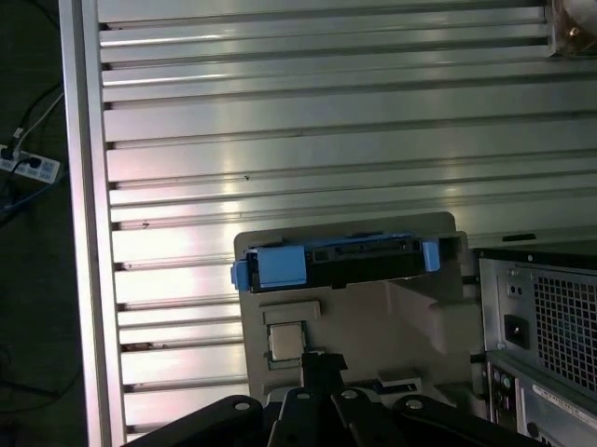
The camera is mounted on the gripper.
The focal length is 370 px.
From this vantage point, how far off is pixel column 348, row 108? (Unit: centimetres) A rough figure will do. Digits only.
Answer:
37
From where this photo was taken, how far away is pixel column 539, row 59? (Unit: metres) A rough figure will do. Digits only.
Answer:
0.37
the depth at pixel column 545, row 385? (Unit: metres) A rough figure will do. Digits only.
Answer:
0.28
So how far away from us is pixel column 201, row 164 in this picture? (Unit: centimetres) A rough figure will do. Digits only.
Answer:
36
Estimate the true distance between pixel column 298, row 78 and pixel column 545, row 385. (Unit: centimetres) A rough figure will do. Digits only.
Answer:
34
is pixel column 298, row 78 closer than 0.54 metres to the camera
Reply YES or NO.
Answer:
YES
